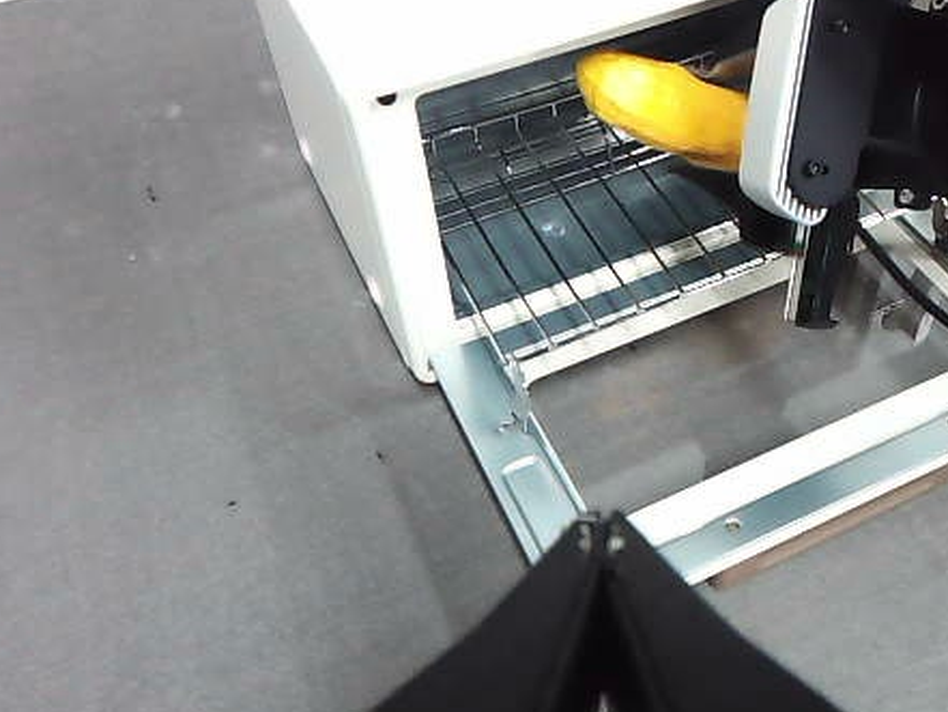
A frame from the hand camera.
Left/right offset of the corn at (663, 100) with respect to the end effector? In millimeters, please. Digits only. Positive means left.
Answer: -23
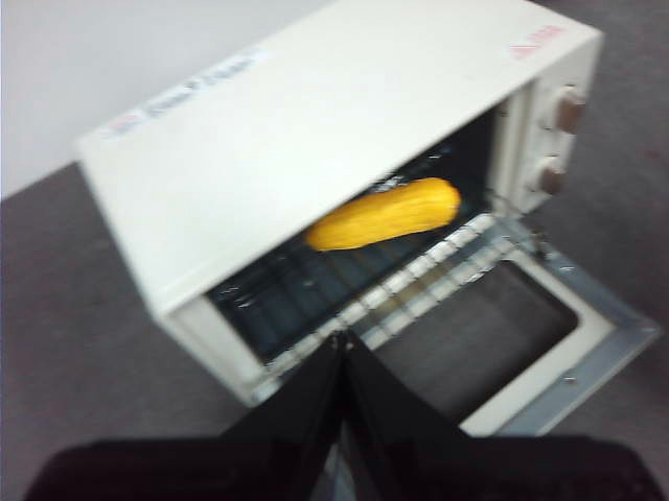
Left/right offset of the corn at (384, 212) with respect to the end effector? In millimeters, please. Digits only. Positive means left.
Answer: -33
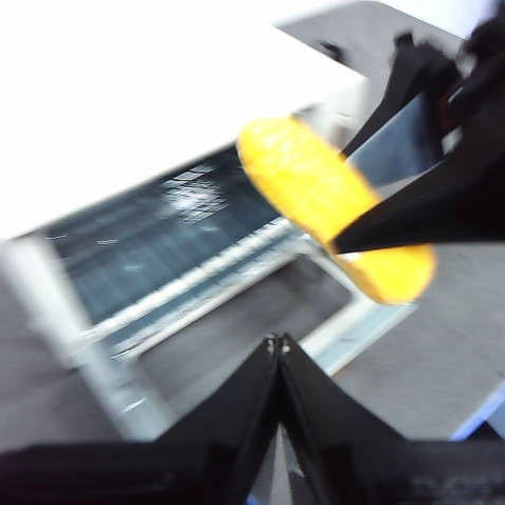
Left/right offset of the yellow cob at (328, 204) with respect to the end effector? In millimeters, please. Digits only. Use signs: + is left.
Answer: -20
